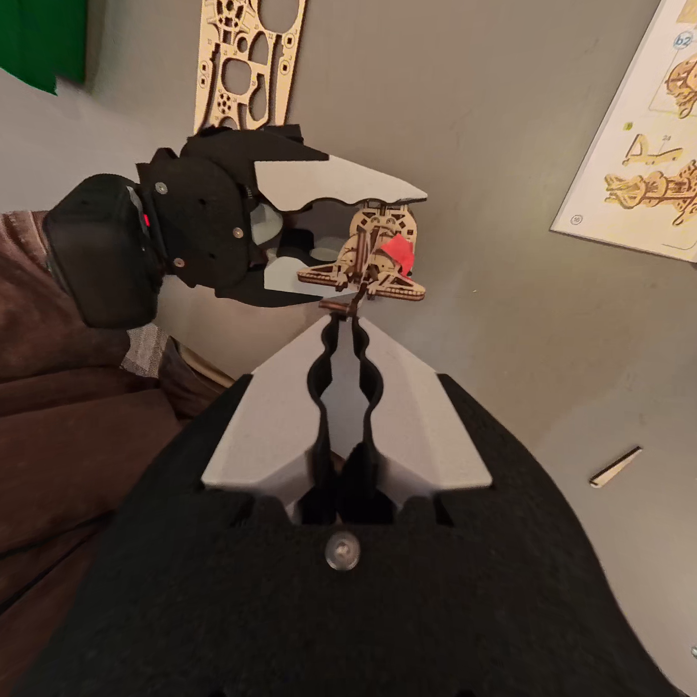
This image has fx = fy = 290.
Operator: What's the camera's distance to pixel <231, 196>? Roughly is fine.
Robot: About 16 cm from the camera.
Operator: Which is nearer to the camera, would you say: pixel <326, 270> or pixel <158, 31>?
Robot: Pixel <326, 270> is in front.
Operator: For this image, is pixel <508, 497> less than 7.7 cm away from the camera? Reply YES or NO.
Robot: YES
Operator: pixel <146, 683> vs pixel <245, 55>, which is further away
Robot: The more distant is pixel <245, 55>.
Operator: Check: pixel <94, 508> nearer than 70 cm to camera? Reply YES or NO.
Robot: YES
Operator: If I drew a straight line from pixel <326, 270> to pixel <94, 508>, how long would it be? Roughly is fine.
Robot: That's roughly 34 cm.
